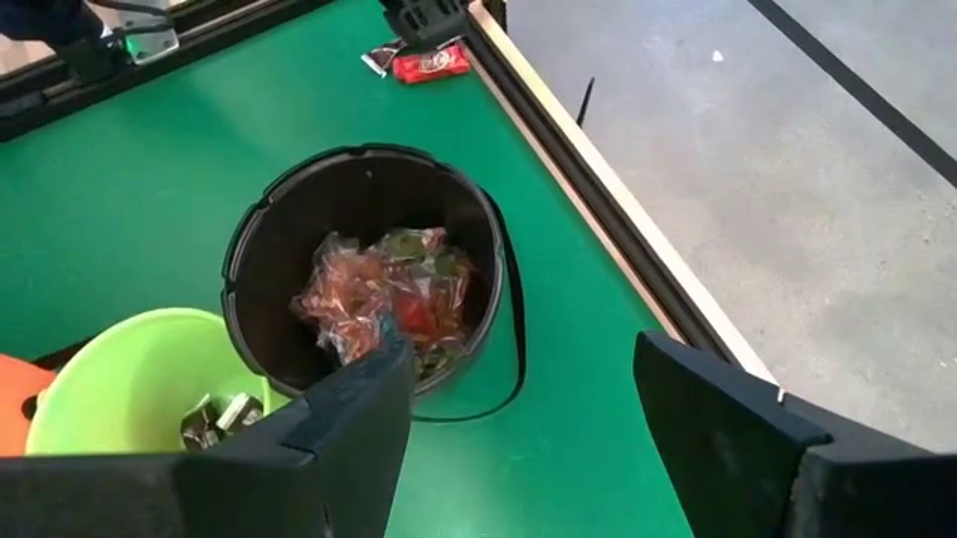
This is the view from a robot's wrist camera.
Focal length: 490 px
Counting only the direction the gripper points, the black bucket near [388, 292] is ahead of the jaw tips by 248 mm.
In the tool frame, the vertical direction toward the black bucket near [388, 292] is down.
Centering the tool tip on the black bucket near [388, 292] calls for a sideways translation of 86 mm to the left.
